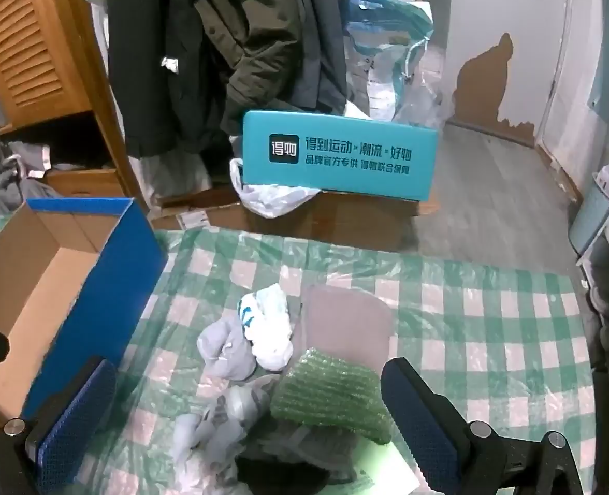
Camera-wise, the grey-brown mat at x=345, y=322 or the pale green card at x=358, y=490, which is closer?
the pale green card
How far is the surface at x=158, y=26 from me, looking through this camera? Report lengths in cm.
~45.8 cm
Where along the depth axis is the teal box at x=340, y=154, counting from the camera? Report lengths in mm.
~534 mm
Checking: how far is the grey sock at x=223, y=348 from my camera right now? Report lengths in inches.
~11.0 in
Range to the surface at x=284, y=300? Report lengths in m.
~0.320 m
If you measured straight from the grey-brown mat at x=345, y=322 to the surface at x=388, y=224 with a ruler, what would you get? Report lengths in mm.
~376 mm
